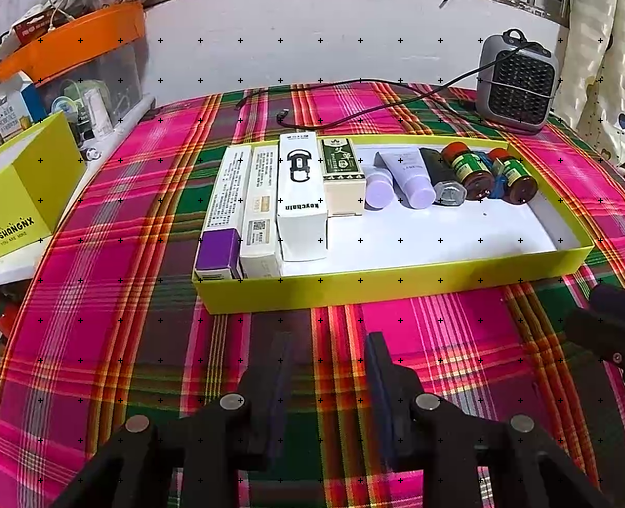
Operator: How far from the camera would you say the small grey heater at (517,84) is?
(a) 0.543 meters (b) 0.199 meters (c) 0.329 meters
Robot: c
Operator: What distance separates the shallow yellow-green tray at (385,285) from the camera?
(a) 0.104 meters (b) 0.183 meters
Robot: b
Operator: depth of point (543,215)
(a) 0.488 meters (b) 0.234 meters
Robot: b
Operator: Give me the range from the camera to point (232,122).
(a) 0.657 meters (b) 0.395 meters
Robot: b
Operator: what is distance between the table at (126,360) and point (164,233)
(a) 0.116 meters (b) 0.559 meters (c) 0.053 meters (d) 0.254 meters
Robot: a
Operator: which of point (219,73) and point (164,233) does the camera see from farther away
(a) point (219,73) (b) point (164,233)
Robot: a
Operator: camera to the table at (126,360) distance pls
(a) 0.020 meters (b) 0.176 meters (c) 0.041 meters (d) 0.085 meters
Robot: b
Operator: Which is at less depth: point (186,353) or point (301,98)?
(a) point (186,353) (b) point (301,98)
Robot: a
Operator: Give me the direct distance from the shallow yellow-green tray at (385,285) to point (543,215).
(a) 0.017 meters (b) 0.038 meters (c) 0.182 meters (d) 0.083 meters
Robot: c
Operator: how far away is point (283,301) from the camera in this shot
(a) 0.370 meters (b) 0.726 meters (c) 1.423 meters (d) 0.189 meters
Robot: d
